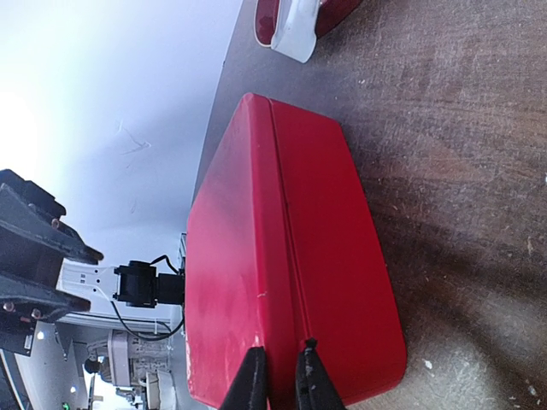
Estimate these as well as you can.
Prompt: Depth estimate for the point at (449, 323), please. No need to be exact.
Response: roughly 0.10m

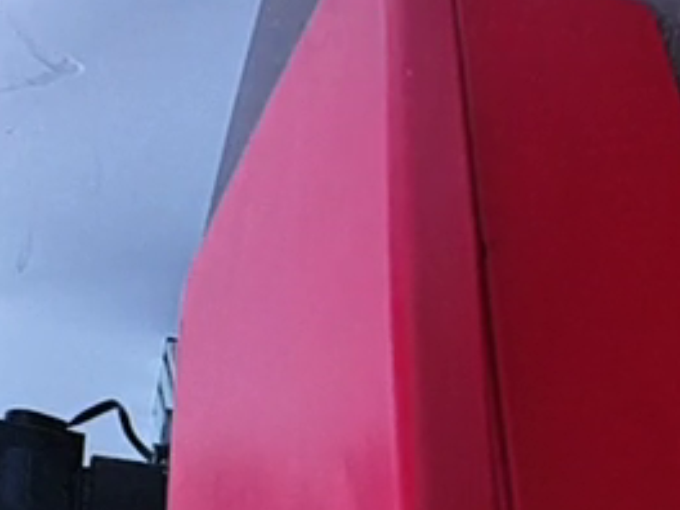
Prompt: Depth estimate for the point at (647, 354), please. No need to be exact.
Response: roughly 0.13m

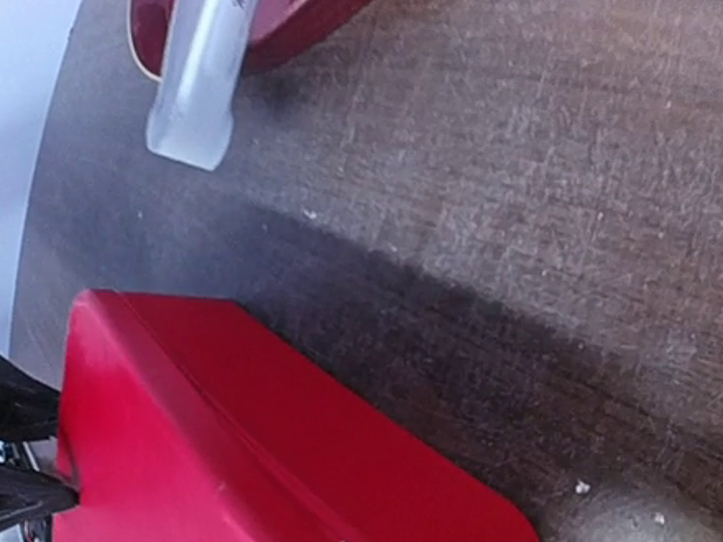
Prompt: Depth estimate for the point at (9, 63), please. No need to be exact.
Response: roughly 0.54m

